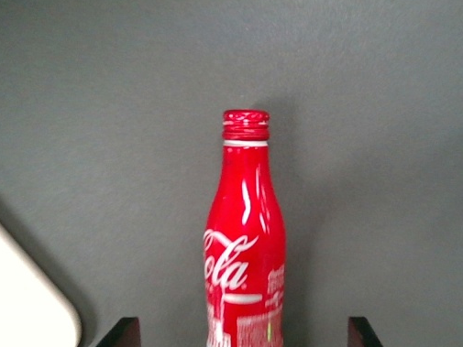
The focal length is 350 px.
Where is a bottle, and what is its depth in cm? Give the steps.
Location: (245, 284)
Edge pixels: (204, 261), (285, 258)
Size in the image = √((285 - 204)² + (261 - 258)²) = 81 px
Actual size ≈ 4.6 cm
Depth = focal length · actual size / size in the image = 350 · 4.6 / 81 = 19.9 cm
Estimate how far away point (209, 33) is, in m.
0.221
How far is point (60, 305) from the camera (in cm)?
25.5
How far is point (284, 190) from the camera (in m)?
0.237
